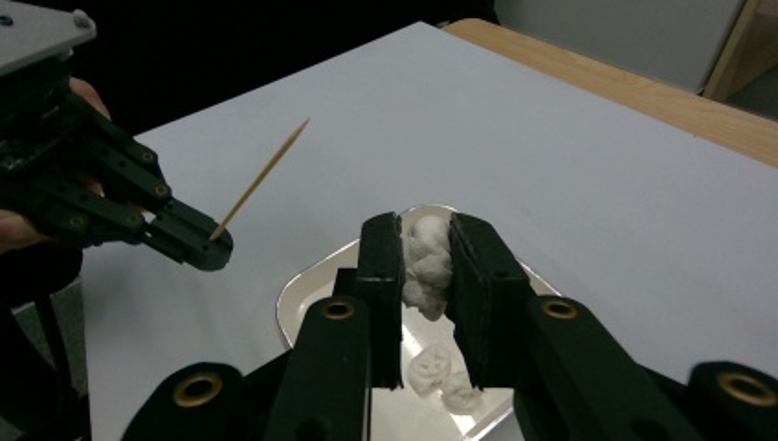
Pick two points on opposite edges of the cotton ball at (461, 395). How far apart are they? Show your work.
Physical span ≈ 2.1 cm
Opposite edges: (448, 379), (473, 410)
Span in pixels = √((473 - 448)² + (410 - 379)²) = 40 px
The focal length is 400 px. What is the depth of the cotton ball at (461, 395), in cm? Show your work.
Depth = focal length × physical span / span in pixels = 400 × 2.1 / 40 = 21.0 cm
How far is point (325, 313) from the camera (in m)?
0.070
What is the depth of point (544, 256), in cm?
28.1
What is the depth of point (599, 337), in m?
0.062
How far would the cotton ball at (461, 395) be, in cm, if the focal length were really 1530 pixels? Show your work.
Depth = focal length × physical span / span in pixels = 1530 × 2.1 / 40 = 80.3 cm
